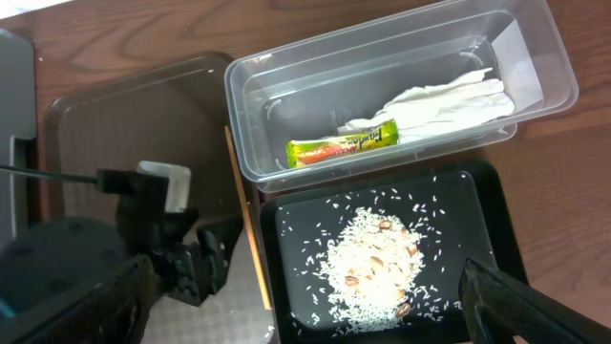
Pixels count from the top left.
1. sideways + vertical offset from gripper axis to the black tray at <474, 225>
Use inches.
Right: 7.8 in, down: 5.4 in.
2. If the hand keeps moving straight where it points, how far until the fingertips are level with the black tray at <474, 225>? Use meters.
0.232 m.
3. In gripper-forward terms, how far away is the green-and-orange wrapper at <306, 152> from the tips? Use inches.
10.8 in.
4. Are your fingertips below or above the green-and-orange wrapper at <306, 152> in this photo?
Below.
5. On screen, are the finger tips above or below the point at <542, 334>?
Above.
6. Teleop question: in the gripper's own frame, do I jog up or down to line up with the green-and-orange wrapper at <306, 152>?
Down.
